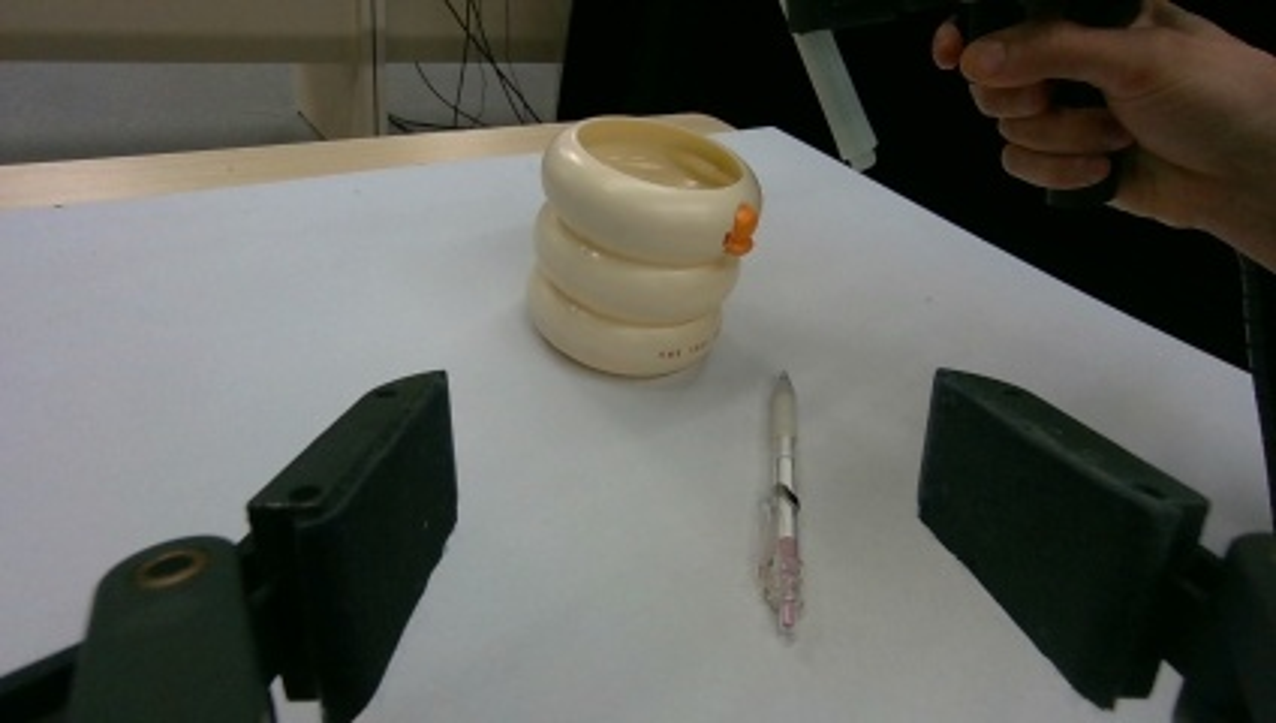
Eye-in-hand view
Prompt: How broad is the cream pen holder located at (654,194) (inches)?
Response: ~3.7 in

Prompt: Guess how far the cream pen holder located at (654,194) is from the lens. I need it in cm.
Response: ~26.1 cm

